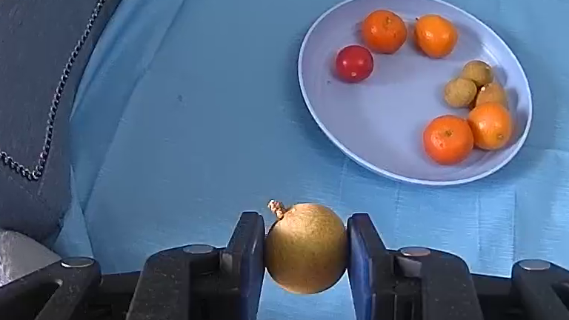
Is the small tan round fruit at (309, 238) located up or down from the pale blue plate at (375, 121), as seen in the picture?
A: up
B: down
B
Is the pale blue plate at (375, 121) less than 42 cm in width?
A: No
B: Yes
B
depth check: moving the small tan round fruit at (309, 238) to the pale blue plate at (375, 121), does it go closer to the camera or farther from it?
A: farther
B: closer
A
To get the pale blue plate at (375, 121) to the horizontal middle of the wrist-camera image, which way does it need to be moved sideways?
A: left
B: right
A
